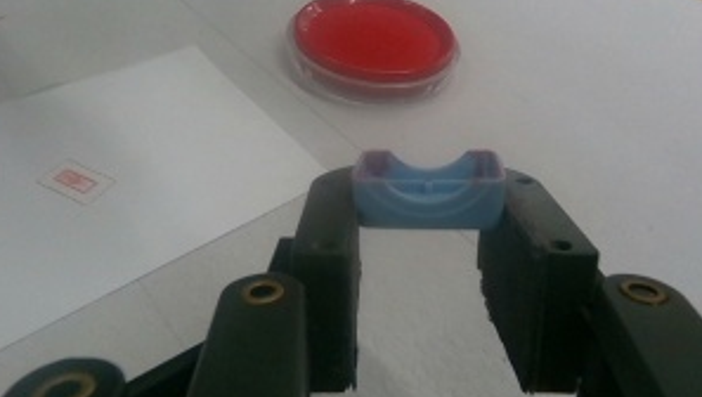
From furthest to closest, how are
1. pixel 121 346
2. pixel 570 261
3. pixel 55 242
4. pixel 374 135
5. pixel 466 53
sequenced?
1. pixel 466 53
2. pixel 374 135
3. pixel 55 242
4. pixel 121 346
5. pixel 570 261

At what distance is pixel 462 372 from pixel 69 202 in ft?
0.438

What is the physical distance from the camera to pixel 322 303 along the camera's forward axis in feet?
0.212

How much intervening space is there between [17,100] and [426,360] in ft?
0.595

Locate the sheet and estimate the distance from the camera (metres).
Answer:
(17, 254), 0.156 metres

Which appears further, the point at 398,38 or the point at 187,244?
the point at 398,38

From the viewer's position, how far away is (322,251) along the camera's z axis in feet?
0.210

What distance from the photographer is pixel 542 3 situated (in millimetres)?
307

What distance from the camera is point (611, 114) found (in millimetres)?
232

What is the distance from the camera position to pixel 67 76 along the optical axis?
0.215m

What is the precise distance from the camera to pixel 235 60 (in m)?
0.235

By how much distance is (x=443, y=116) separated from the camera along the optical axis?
219mm

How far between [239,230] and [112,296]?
4.1 cm

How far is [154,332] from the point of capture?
142 millimetres

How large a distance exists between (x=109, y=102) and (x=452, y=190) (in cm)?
17.4

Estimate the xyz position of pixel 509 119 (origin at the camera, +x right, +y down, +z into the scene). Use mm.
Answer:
(70, -35, 223)

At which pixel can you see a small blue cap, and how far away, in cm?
(426, 192), 7.7 cm

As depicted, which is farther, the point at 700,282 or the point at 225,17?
the point at 225,17

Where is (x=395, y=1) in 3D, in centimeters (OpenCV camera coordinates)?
(2.3, -9.9, 25.4)
